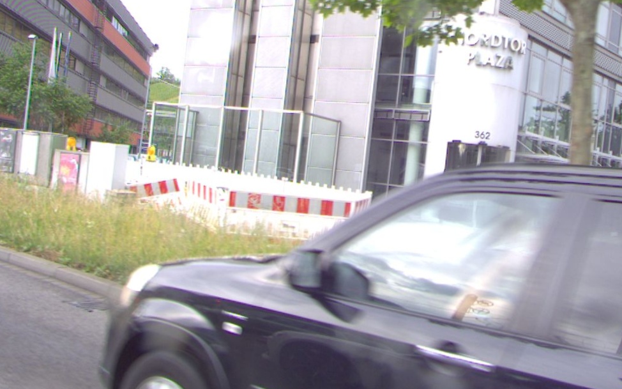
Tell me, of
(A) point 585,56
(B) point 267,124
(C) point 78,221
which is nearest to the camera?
(A) point 585,56

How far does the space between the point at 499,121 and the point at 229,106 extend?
37.7 feet

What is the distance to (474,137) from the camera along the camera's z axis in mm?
19866

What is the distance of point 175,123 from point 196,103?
4.89ft

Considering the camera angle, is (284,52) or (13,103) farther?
(13,103)

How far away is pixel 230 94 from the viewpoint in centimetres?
2625

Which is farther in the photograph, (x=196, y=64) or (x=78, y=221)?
(x=196, y=64)

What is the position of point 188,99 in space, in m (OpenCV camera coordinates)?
(-5.03, -3.82, 27.27)

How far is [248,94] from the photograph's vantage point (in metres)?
27.2

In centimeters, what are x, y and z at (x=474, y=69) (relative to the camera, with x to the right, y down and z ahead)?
(529, -389, 1986)

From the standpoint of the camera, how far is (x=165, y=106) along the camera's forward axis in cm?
2493

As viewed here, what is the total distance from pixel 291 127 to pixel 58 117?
29.0 metres

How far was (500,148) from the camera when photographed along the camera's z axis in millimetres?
19988

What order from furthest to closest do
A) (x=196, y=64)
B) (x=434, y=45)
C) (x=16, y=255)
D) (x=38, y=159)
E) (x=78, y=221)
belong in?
1. (x=196, y=64)
2. (x=38, y=159)
3. (x=78, y=221)
4. (x=16, y=255)
5. (x=434, y=45)

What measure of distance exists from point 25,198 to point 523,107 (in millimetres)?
17776

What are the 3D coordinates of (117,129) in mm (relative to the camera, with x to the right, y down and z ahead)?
(-21635, -7117, 75123)

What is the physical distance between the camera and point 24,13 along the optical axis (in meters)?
53.6

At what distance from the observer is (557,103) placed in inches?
981

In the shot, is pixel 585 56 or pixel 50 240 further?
pixel 50 240

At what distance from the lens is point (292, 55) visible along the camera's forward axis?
80.2 feet

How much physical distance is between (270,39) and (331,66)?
3.08 metres

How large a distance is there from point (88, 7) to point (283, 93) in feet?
179

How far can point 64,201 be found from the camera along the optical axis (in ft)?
36.4
